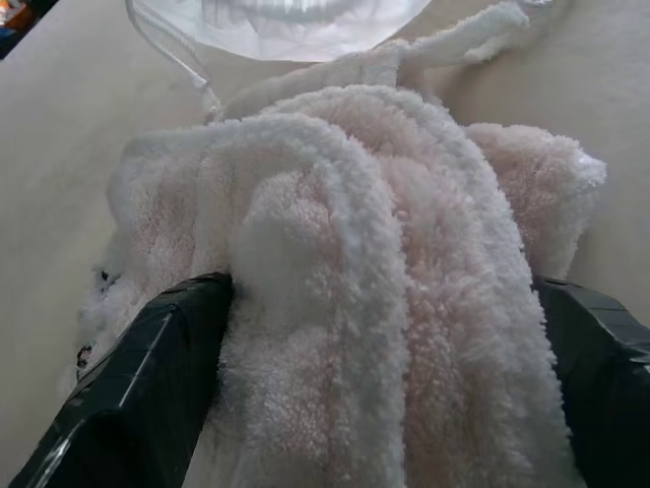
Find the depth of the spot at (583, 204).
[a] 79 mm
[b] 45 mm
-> a
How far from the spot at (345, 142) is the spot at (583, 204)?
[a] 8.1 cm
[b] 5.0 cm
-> b
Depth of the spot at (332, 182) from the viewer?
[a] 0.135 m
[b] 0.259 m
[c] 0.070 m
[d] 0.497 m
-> c
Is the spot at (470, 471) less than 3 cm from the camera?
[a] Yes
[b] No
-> b
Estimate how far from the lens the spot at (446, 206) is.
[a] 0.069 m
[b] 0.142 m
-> a
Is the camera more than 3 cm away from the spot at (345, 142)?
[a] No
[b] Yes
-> b
